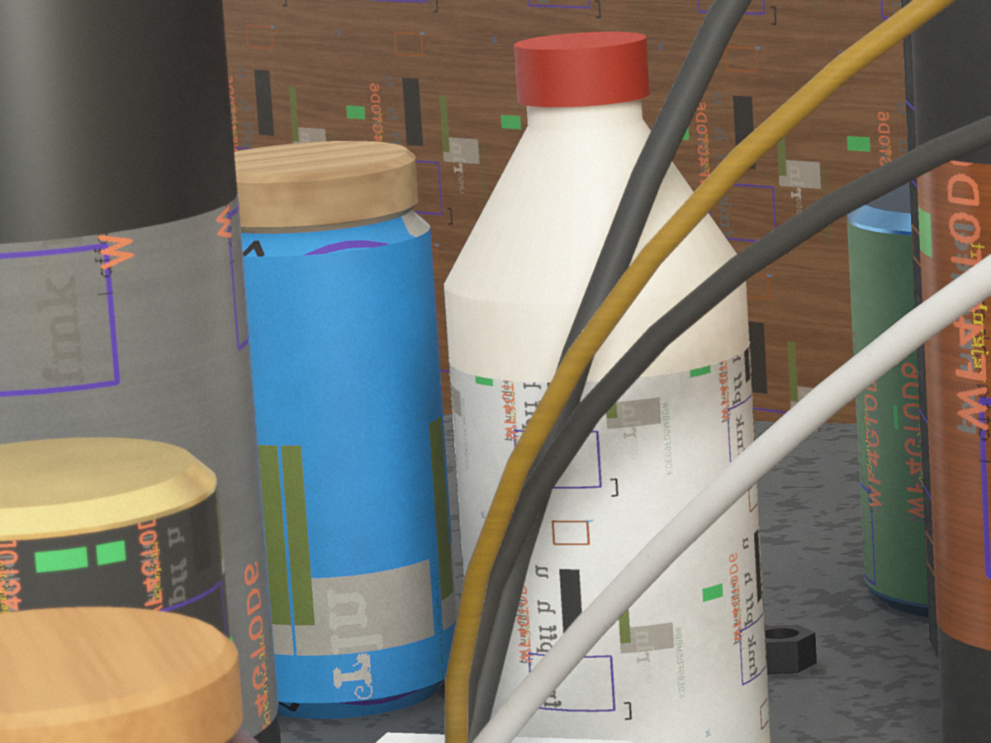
(1) Which sits closer to the camera, the bottle at (639, 447) or the nut at (789, 648), in this frame?
Solution: the bottle
(2) Which object lies further away from the lens, point (47, 557) or the jar at (348, 425)?
Solution: the jar at (348, 425)
(3) 0.4 m — is point (596, 157) closer than that to the camera? (yes/no)
Solution: no
(4) what is distance between point (700, 384) and point (957, 39)
(Unit: meters)
Solution: roughly 0.096 m
(5) Is the camera more than 0.44 m away from point (700, 384)? (yes/no)
Solution: yes
(6) How far away from the viewer does point (39, 106) sit in meters?
Solution: roughly 0.804 m
